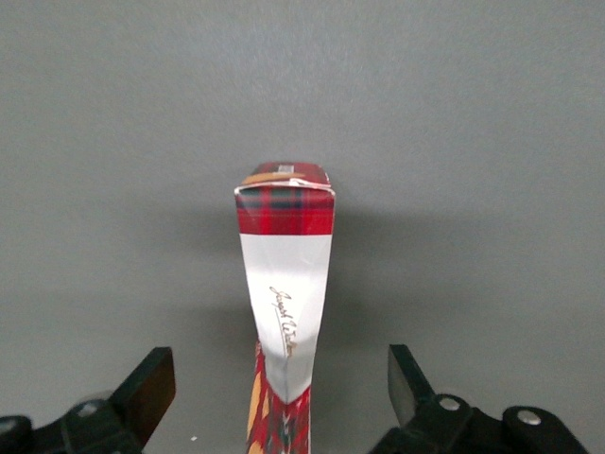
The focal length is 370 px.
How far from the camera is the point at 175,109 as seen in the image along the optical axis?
0.24 m

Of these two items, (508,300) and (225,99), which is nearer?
(225,99)

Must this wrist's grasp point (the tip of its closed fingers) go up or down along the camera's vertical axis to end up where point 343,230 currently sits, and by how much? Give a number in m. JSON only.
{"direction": "up", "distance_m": 0.054}

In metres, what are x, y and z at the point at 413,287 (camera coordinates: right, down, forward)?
(0.080, 0.041, 0.269)

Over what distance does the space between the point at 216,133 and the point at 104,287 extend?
14.4cm

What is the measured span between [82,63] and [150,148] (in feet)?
0.22

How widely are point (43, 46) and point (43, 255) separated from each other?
0.469 feet

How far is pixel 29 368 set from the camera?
0.962ft

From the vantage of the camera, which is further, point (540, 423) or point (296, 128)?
point (296, 128)

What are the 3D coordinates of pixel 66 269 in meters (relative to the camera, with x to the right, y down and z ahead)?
(-0.178, 0.028, 0.271)

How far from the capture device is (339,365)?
287 mm

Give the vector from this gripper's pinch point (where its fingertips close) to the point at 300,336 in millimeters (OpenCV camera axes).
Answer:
(10, -5, 3)

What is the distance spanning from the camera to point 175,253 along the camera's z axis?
26.6cm

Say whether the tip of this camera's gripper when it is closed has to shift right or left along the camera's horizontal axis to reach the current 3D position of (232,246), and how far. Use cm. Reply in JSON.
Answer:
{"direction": "left", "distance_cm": 4.0}

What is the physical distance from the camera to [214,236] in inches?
10.34

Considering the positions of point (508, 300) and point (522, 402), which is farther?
point (522, 402)

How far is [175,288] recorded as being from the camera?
0.897ft

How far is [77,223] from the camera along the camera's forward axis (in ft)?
0.86

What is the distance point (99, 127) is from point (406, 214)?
217 mm

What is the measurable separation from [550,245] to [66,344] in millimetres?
373

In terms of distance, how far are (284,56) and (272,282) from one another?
0.496ft

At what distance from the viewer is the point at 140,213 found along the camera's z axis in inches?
10.21

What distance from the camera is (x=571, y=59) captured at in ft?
0.75

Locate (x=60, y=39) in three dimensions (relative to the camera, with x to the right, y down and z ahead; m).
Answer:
(-0.156, -0.123, 0.233)

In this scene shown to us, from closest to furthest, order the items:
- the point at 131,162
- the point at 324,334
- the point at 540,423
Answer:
1. the point at 540,423
2. the point at 131,162
3. the point at 324,334

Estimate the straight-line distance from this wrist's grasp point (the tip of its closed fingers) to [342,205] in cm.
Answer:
12.2

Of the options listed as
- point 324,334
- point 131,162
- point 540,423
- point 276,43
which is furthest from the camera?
point 324,334
